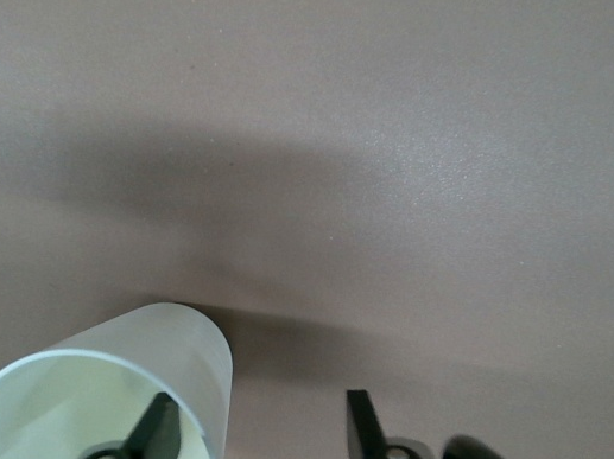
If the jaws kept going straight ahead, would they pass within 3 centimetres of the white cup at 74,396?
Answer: No
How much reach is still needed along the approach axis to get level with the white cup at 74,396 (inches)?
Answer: 0.7 inches from the fingertips.
